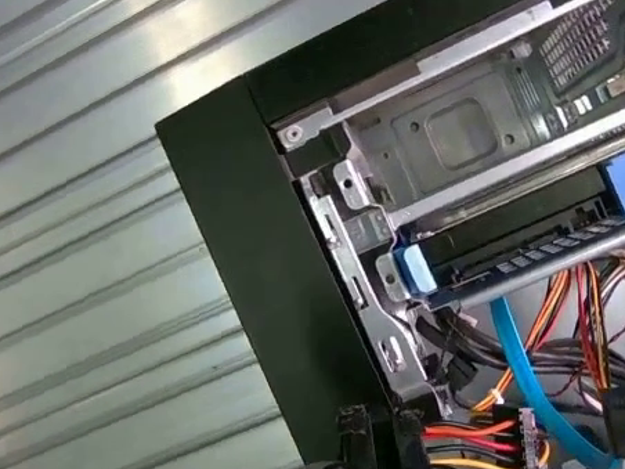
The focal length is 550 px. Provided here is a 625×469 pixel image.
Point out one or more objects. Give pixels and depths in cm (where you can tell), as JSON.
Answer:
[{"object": "disk", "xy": [526, 246], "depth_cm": 18.6}, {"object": "blue data cable", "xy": [531, 385]}]

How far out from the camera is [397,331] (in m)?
0.179

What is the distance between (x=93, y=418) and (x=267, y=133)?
300mm

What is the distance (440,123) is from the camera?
329 mm

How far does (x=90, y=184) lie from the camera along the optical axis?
14.86 inches

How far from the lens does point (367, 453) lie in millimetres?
128

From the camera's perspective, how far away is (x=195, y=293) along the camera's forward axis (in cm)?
37.0

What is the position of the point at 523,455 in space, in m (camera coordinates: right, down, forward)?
(0.067, 0.070, 0.171)

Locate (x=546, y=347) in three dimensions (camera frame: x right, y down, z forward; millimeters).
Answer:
(120, 58, 275)

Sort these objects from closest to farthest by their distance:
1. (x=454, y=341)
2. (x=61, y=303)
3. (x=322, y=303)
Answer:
(x=322, y=303), (x=454, y=341), (x=61, y=303)

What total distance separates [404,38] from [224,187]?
0.075 metres

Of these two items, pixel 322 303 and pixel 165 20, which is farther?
pixel 165 20

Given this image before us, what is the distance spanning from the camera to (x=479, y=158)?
32.5 cm

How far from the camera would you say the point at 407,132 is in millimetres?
333

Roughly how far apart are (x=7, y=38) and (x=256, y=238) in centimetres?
30.7

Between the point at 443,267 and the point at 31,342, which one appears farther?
the point at 31,342

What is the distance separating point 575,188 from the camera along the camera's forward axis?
0.593 ft

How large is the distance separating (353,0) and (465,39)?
19.2 cm
